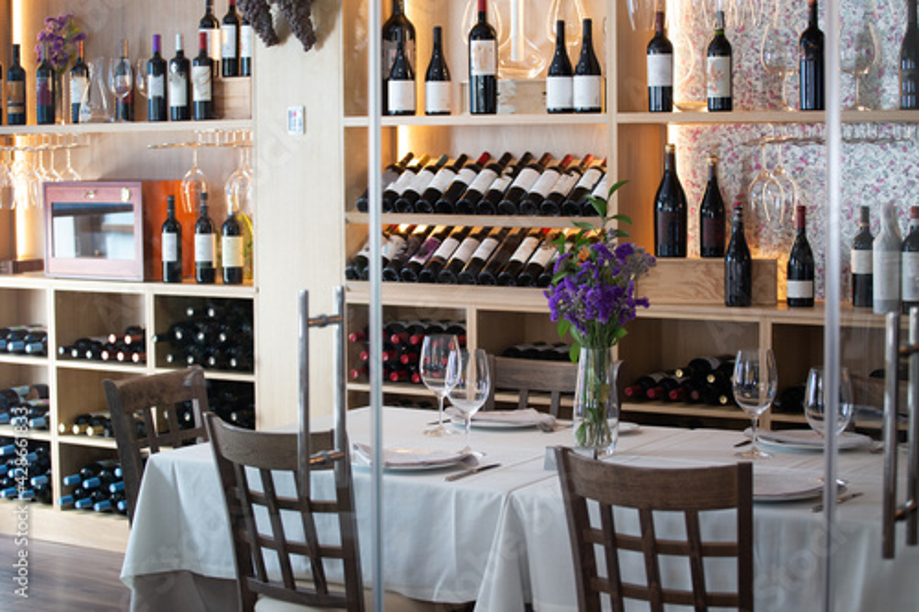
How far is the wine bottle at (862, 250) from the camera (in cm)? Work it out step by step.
Endpoints: (862, 205), (860, 307)
Actual size ≈ 24.0 cm
Apparent size = √((862 − 860)² + (307 − 205)²) = 102 px
Focal length ≈ 2030 px
Distance = focal length × actual size ÷ apparent size = 2030 × 24.0 ÷ 102 = 477.6 cm
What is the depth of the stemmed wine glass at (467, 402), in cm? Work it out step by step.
Endpoints: (468, 349), (468, 453)
Actual size ≈ 30.7 cm
Apparent size = 453 − 349 = 104 px
Distance = focal length × actual size ÷ apparent size = 2030 × 30.7 ÷ 104 = 599.2 cm
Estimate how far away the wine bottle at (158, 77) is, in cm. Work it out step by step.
Endpoints: (156, 33), (156, 121)
Actual size ≈ 24.9 cm
Apparent size = 121 − 33 = 88 px
Distance = focal length × actual size ÷ apparent size = 2030 × 24.9 ÷ 88 = 574.4 cm
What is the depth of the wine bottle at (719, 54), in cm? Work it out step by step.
Endpoints: (719, 10), (719, 111)
Actual size ≈ 26.7 cm
Apparent size = 111 − 10 = 101 px
Distance = focal length × actual size ÷ apparent size = 2030 × 26.7 ÷ 101 = 536.6 cm
